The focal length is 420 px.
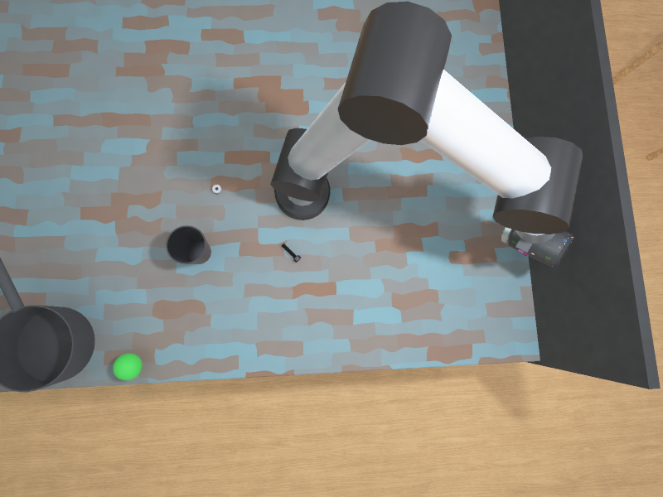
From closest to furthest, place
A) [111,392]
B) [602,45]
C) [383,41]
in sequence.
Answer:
[383,41] < [602,45] < [111,392]

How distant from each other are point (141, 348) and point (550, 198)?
0.866 metres

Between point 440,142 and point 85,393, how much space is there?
1.615 m

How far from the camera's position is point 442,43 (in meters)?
0.438

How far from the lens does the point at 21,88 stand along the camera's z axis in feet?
3.305

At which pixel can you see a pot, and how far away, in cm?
(41, 342), 92.1 cm

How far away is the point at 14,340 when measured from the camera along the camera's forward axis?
0.906m

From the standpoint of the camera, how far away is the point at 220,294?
97.0 centimetres

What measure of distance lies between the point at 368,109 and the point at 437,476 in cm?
158.1

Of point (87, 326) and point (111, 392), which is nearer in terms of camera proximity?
point (87, 326)

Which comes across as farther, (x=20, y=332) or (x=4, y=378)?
(x=20, y=332)

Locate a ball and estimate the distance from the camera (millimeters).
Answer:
(128, 366), 880 millimeters

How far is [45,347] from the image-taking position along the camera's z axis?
0.920 meters

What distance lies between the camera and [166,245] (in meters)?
0.866

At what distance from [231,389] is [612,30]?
2.332 meters

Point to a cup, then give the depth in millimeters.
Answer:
[188,246], 974 millimeters

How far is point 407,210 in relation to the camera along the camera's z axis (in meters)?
1.036

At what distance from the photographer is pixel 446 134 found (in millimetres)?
482

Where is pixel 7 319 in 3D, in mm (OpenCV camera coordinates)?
(-664, 145, 856)

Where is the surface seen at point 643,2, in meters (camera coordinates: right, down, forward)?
(1.487, -1.171, 1.989)
